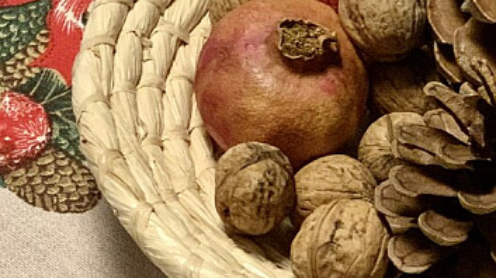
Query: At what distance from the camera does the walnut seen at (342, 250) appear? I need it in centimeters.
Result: about 70.8 centimeters
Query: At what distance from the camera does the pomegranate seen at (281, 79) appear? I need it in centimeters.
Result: about 74.6 centimeters
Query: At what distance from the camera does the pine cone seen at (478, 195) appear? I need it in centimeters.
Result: about 68.3 centimeters
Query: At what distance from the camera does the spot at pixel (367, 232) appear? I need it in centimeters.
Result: about 70.8 centimeters
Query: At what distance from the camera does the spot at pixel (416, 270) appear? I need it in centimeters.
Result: about 69.5 centimeters
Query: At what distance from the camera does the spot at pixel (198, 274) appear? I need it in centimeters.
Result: about 69.4 centimeters
